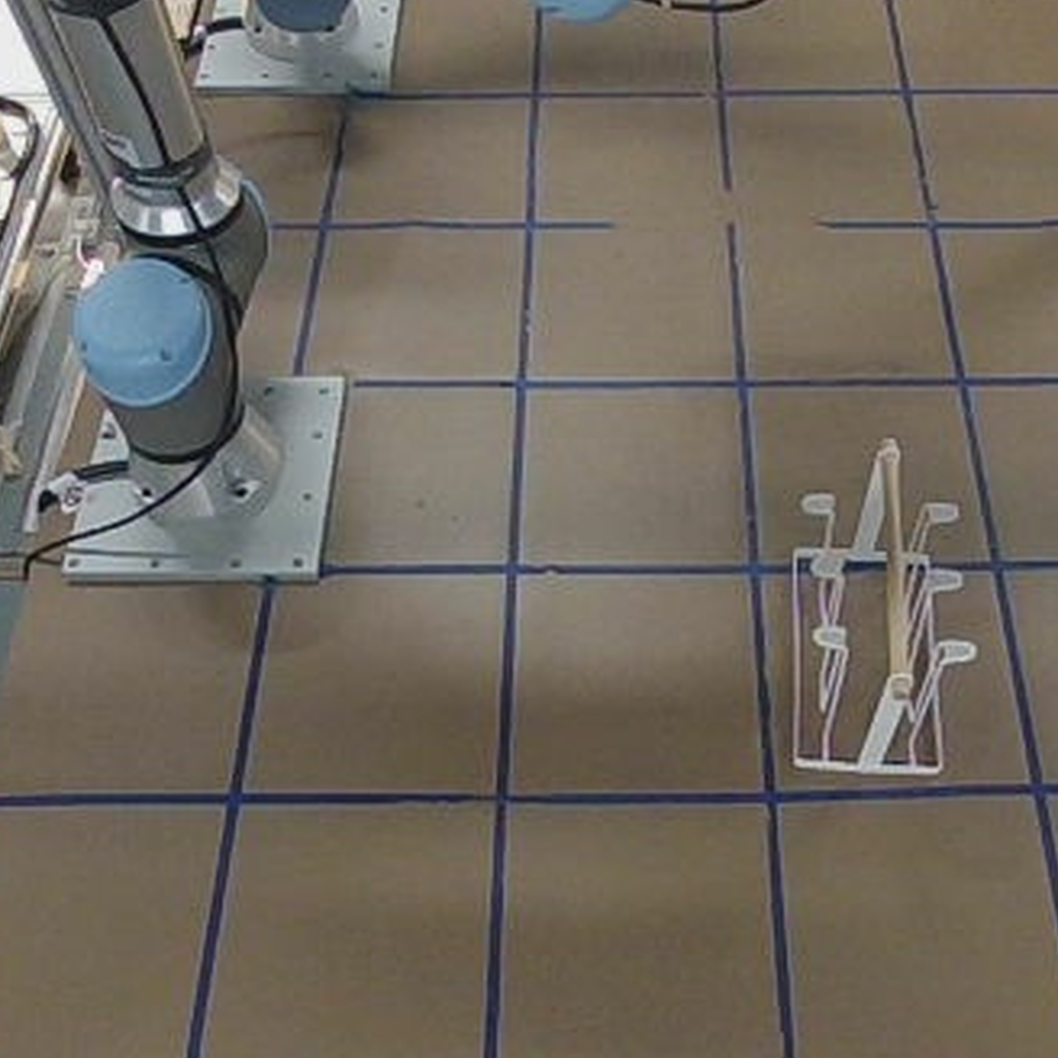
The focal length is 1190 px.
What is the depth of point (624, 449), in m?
1.257
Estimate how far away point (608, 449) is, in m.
1.258
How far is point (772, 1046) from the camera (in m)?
0.956
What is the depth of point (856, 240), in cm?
140.2
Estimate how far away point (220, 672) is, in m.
1.126
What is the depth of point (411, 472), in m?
1.245
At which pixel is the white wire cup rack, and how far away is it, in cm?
(866, 611), 114.3 cm
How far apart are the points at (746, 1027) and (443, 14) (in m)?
1.385
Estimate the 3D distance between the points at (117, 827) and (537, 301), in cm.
71.6
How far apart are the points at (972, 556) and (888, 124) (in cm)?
65.1
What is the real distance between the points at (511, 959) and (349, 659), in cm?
33.0
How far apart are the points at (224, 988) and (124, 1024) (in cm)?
8.2
